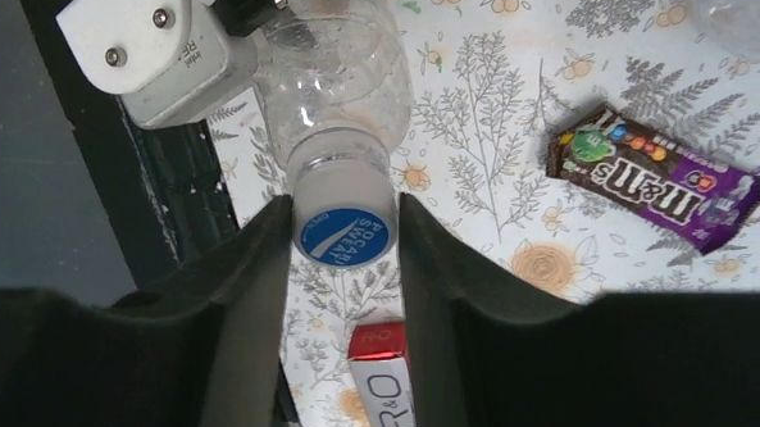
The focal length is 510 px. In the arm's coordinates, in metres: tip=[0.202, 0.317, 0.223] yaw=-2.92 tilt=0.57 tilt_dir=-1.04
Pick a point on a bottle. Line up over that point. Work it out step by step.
Bottle: pixel (331, 80)
Spot straight below the gripper: (345, 205)
Error right in the picture ≈ -0.009 m
Error up in the picture ≈ 0.032 m
Picture right, in the arm's axes = (cos(yaw), sin(yaw)) = (cos(-2.92), sin(-2.92)) = (-0.976, -0.220)
Picture up, in the arm's axes = (-sin(yaw), cos(yaw)) = (0.220, -0.976)
Move = error right · picture right + error up · picture up = -0.009 · (-0.976, -0.220) + 0.032 · (0.220, -0.976) = (0.016, -0.029) m
New position = tip + move = (0.202, 0.317) + (0.016, -0.029) = (0.218, 0.288) m
Length of the move = √(0.016² + (-0.029)²) = 0.033 m
Already lined up (within 0.02 m)? 0.033 ≥ 0.02, so no
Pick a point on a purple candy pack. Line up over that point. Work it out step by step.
Purple candy pack: pixel (692, 195)
Spot straight below the gripper: (345, 205)
Error right in the picture ≈ 0.186 m
Error up in the picture ≈ -0.072 m
Picture right, in the arm's axes = (cos(yaw), sin(yaw)) = (cos(-2.92), sin(-2.92)) = (-0.976, -0.220)
Picture up, in the arm's axes = (-sin(yaw), cos(yaw)) = (0.220, -0.976)
Move = error right · picture right + error up · picture up = 0.186 · (-0.976, -0.220) + (-0.072) · (0.220, -0.976) = (-0.197, 0.029) m
New position = tip + move = (0.202, 0.317) + (-0.197, 0.029) = (0.005, 0.346) m
Length of the move = √((-0.197)² + 0.029²) = 0.199 m
Already lined up (within 0.02 m)? 0.199 ≥ 0.02, so no
